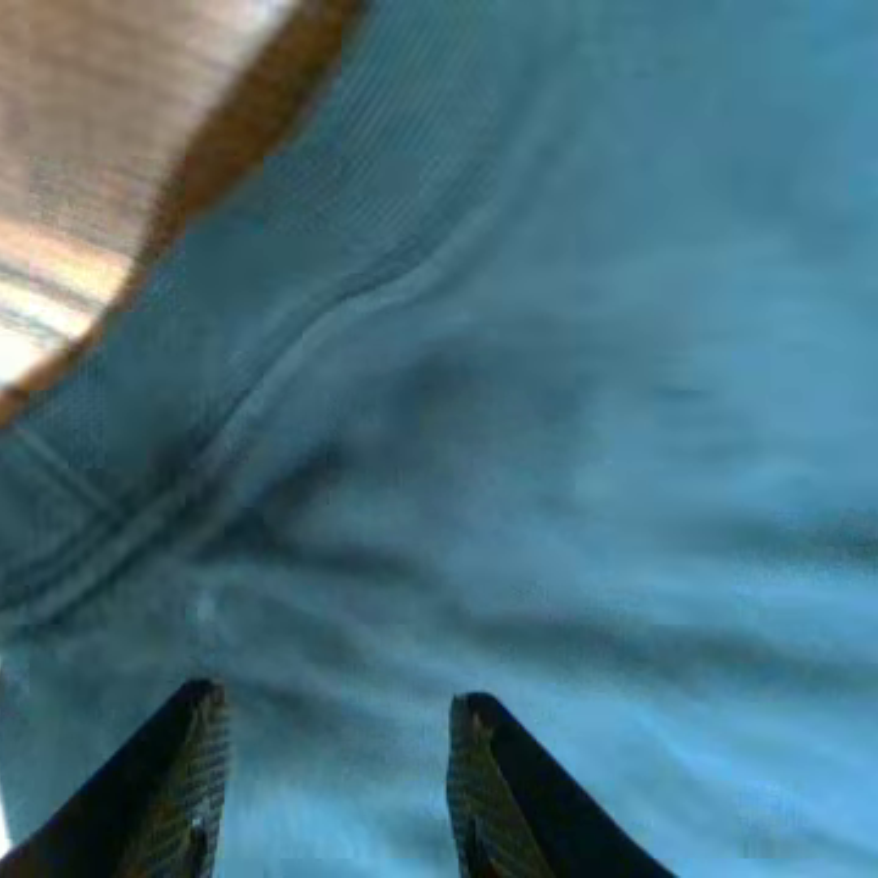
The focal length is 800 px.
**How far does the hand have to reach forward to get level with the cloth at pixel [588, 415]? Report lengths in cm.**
Close to 4.2 cm.

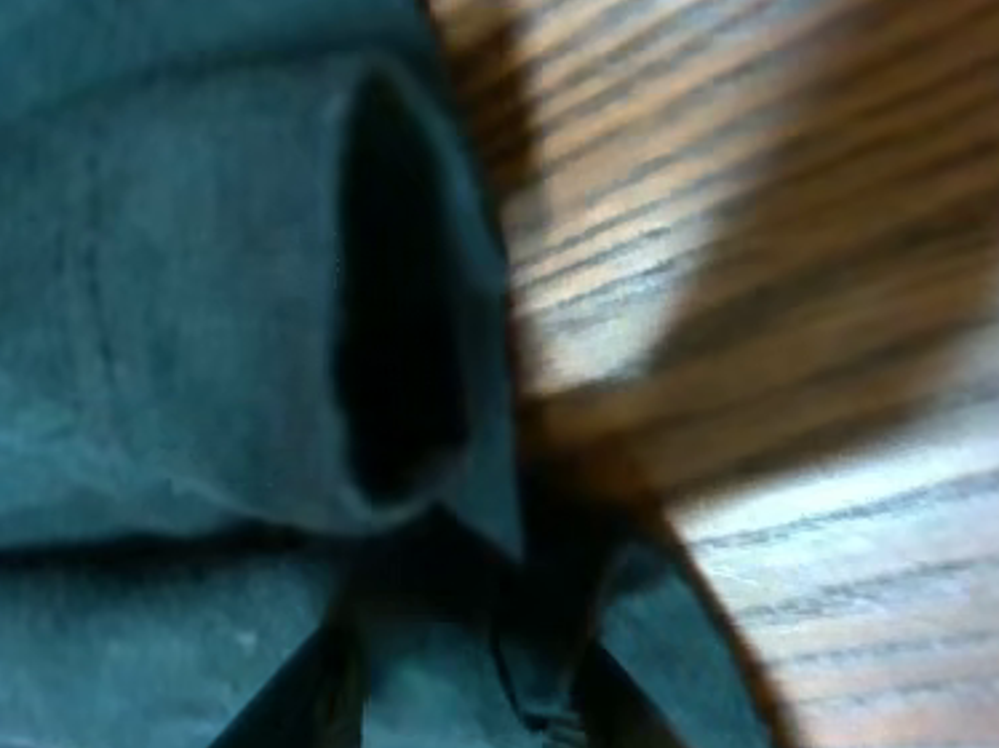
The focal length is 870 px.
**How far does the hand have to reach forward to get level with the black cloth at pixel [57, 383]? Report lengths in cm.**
Close to 1.3 cm.

